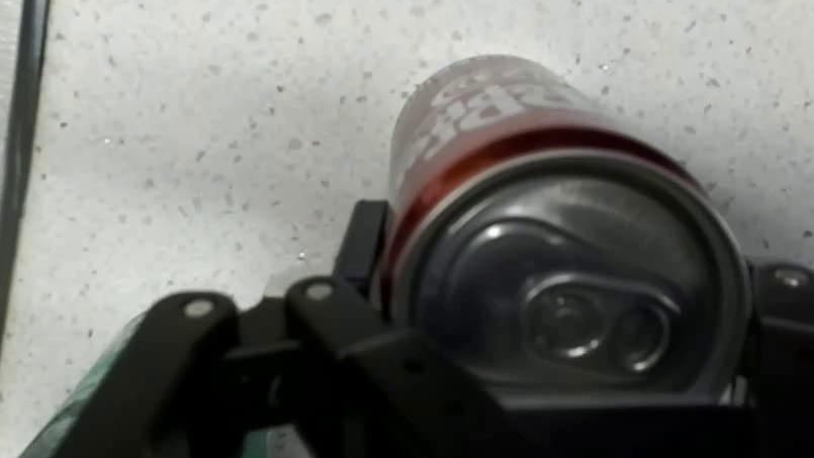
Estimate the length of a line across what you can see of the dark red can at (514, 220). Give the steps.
Real size: about 5.8 cm
Edges: (394, 212), (731, 237)
Size in pixels = sqrt((731 - 394)^2 + (237 - 212)^2) = 338 px
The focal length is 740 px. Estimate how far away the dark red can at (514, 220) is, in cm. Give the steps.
Depth = focal length * real size / size in pixels = 740 * 5.8 / 338 = 12.7 cm
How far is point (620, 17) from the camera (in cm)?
20.2
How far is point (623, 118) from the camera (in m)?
0.21
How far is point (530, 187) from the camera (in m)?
0.13
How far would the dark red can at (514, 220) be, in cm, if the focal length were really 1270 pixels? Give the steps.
Depth = focal length * real size / size in pixels = 1270 * 5.8 / 338 = 21.8 cm
